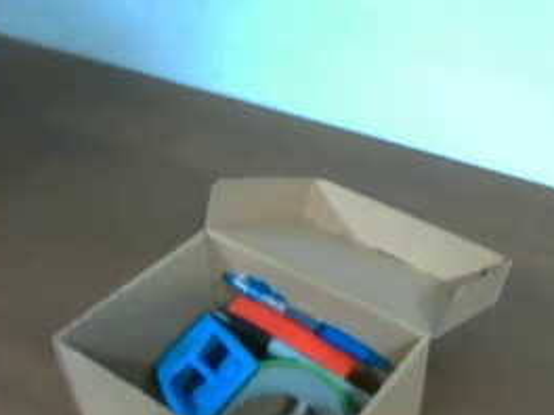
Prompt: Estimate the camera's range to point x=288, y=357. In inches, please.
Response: 18.4 inches

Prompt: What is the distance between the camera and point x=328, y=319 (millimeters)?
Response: 480 millimeters

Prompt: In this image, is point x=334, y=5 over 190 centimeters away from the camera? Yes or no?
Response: No

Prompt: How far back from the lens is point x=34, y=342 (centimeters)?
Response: 57.6 centimeters

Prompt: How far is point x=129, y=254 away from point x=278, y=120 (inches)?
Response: 11.0 inches

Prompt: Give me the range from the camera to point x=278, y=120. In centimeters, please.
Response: 85.2 centimeters

